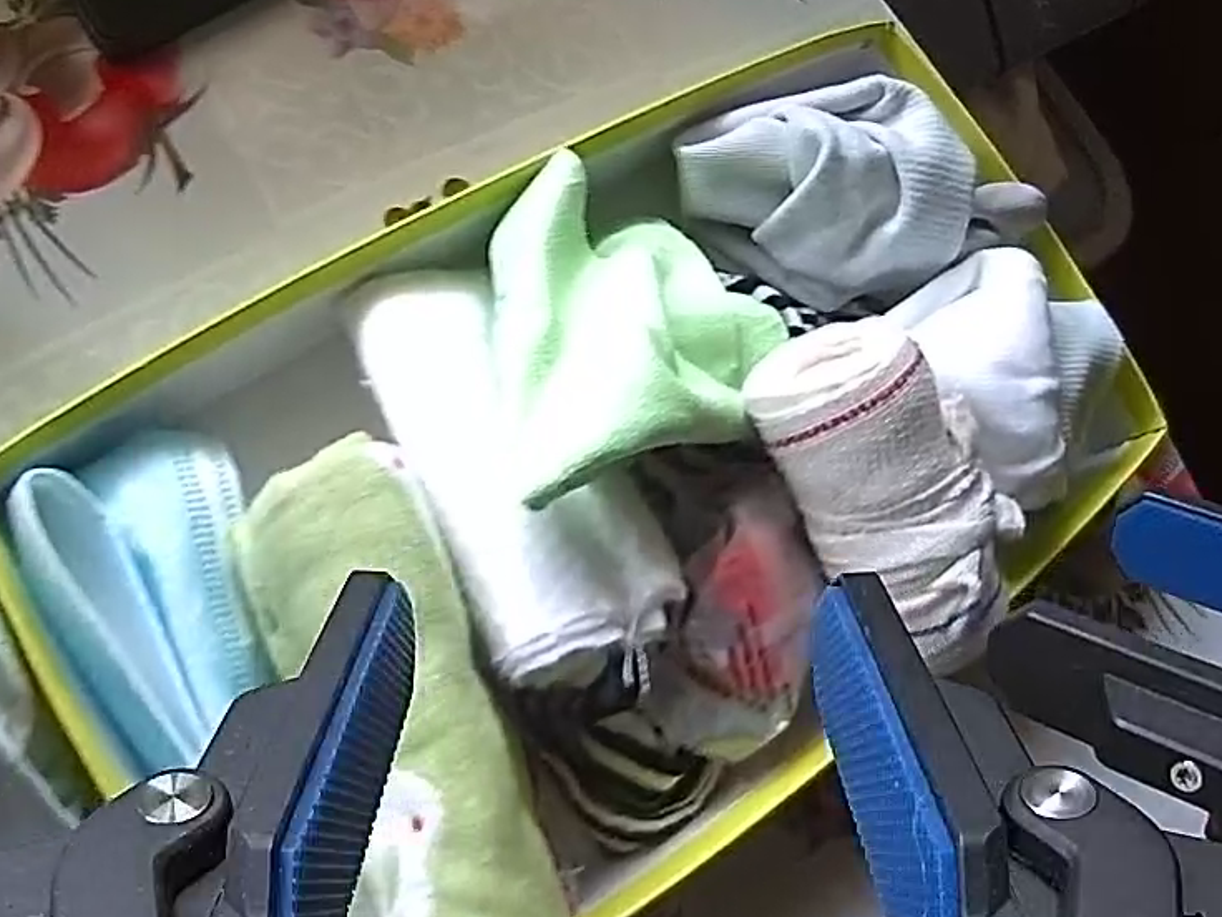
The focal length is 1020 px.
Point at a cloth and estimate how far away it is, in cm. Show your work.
Position in the image: (845, 195)
Endpoints: (836, 84), (886, 303)
Span in pixels = √((886 − 836)² + (303 − 84)²) = 225 px
Physical span ≈ 5.9 cm
Depth = focal length × physical span ÷ span in pixels = 1020 × 5.9 ÷ 225 = 26.7 cm
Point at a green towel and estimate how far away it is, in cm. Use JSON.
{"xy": [625, 344], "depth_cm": 20.4}
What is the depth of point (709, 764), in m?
0.222
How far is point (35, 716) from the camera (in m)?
0.170
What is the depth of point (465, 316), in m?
0.233
